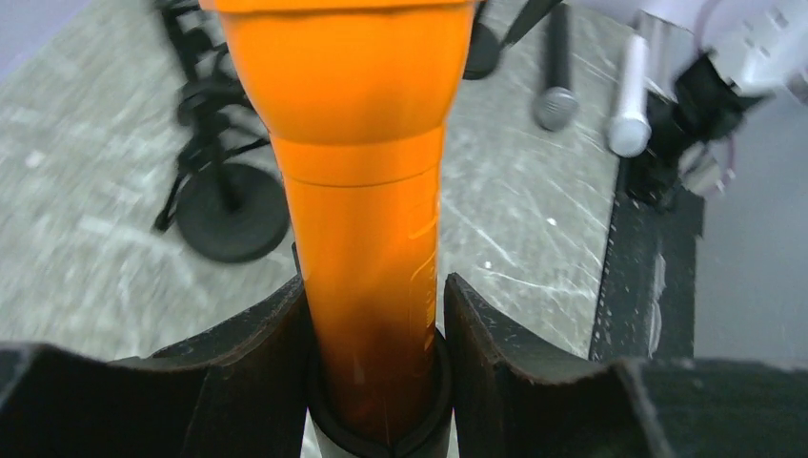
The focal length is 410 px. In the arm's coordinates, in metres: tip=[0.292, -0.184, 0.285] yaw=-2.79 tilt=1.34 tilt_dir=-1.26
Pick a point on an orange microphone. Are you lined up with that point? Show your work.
Orange microphone: at (349, 64)
Spot straight below the gripper: (386, 279)
Gap right in the picture ≈ -0.017 m
Gap up in the picture ≈ 0.002 m
Picture right, in the arm's axes = (cos(yaw), sin(yaw)) = (cos(-2.79), sin(-2.79)) = (-0.939, -0.344)
Picture up, in the arm's axes = (-sin(yaw), cos(yaw)) = (0.344, -0.939)
Move = gap right × picture right + gap up × picture up = -0.017 × (-0.939, -0.344) + 0.002 × (0.344, -0.939) = (0.017, 0.004) m
Goal = tip + move = (0.292, -0.184) + (0.017, 0.004) = (0.309, -0.180) m
Distance to move = √(0.017² + 0.004²) = 0.017 m
Lined up (within 0.02 m)? 0.017 < 0.02, so yes
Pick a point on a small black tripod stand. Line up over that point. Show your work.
Small black tripod stand: at (226, 202)
Spot straight below the gripper: (386, 279)
Gap right in the picture ≈ -0.133 m
Gap up in the picture ≈ 0.149 m
Picture right, in the arm's axes = (cos(yaw), sin(yaw)) = (cos(-2.79), sin(-2.79)) = (-0.939, -0.344)
Picture up, in the arm's axes = (-sin(yaw), cos(yaw)) = (0.344, -0.939)
Move = gap right × picture right + gap up × picture up = -0.133 × (-0.939, -0.344) + 0.149 × (0.344, -0.939) = (0.176, -0.094) m
Goal = tip + move = (0.292, -0.184) + (0.176, -0.094) = (0.468, -0.278) m
Distance to move = √(0.176² + (-0.094)²) = 0.200 m
Lined up already (within 0.02 m)? 0.200 ≥ 0.02, so no
